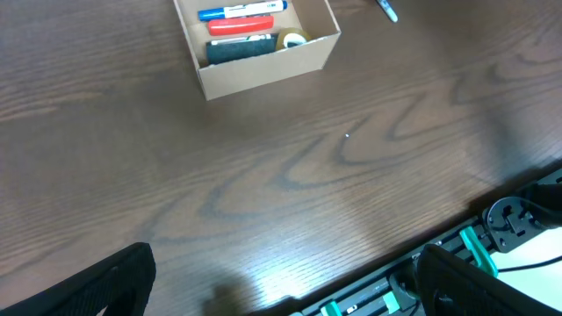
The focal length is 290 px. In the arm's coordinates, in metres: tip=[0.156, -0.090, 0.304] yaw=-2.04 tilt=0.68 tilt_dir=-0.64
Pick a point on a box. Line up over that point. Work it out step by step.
Box: pixel (234, 75)
Spot straight below the gripper: (250, 229)
Offset right in the image ≈ -0.029 m
Offset up in the image ≈ 0.199 m
Image right, in the arm's axes = (cos(yaw), sin(yaw)) = (cos(-2.04), sin(-2.04)) = (-0.452, -0.892)
Image up, in the arm's axes = (-sin(yaw), cos(yaw)) = (0.892, -0.452)
Move = offset right × image right + offset up × image up = -0.029 × (-0.452, -0.892) + 0.199 × (0.892, -0.452) = (0.191, -0.064) m
Target = tip + move = (0.156, -0.090) + (0.191, -0.064) = (0.347, -0.154) m
Length of the move = √(0.191² + (-0.064)²) = 0.201 m
Lined up before the move (within 0.02 m)? 0.201 ≥ 0.02, so no
